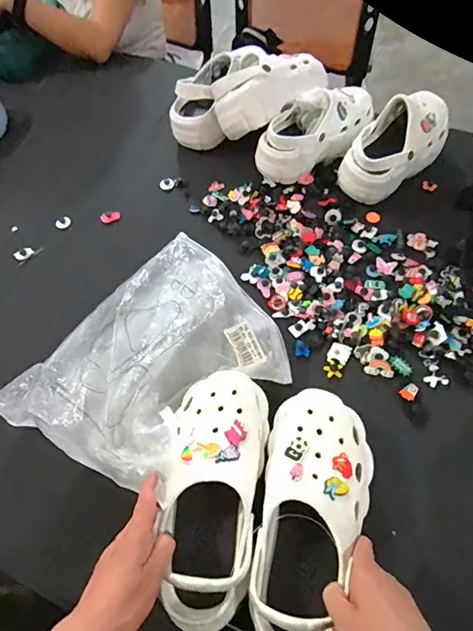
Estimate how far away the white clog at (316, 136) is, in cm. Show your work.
Endpoints: (255, 163), (371, 97)
Actual size ≈ 24.0 cm
Size in pixels = √((371 - 255)² + (163 - 97)²) = 133 px
Focal length ≈ 420 px
Depth = focal length · actual size / size in pixels = 420 · 24.0 / 133 = 75.8 cm
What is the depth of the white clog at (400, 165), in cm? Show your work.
Endpoints: (442, 99), (351, 198)
Actual size ≈ 23.8 cm
Size in pixels = √((442 - 351)² + (198 - 99)²) = 134 px
Depth = focal length · actual size / size in pixels = 420 · 23.8 / 134 = 74.6 cm
